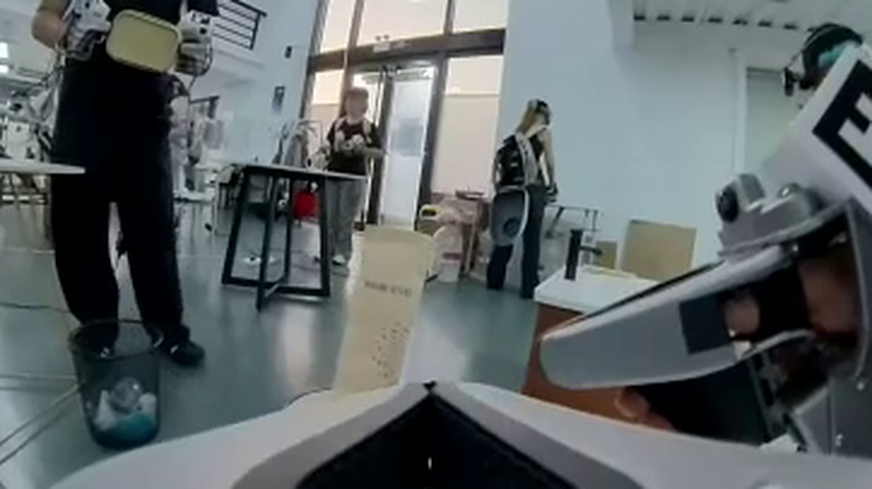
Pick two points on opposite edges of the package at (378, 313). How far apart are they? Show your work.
Real span ≈ 4.8 cm
Edge pixels: (347, 305), (414, 323)
Apparent span = √((414 - 347)² + (323 - 305)²) = 69 px
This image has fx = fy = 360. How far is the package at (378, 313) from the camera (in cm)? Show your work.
Depth = focal length · real span / apparent span = 360 · 4.8 / 69 = 25.0 cm
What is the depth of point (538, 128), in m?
2.77
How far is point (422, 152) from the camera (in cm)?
463.8
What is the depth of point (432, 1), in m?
4.63
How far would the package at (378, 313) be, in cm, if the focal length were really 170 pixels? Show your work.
Depth = focal length · real span / apparent span = 170 · 4.8 / 69 = 11.8 cm
